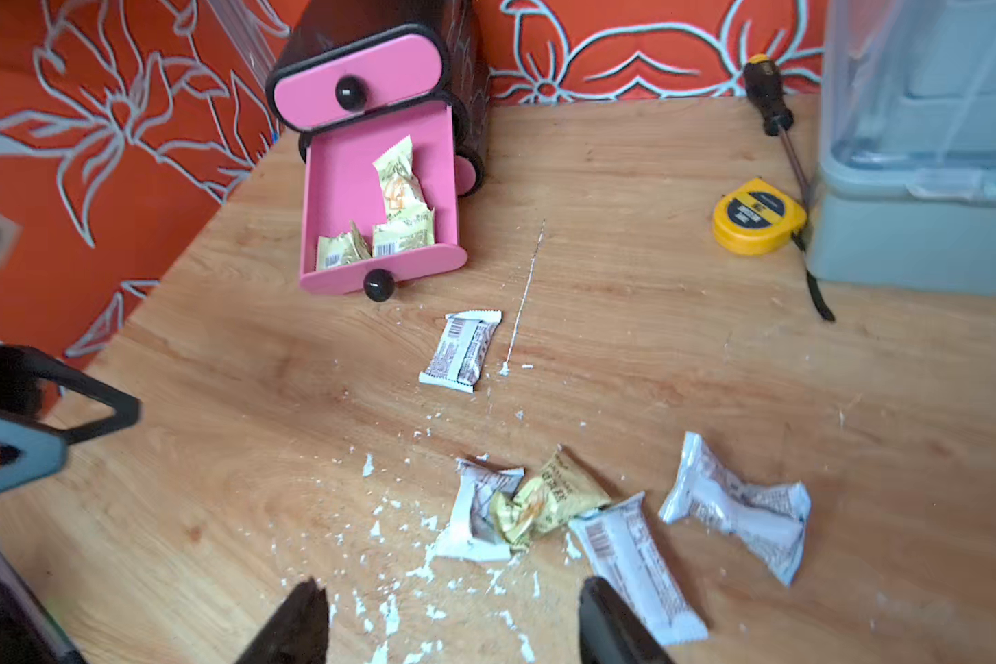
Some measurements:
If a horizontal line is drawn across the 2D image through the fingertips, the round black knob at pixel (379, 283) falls above it.
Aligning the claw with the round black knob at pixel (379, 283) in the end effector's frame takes 7.3 cm left and 6.3 cm down.
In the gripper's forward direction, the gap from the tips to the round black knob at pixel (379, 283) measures 36.5 cm.
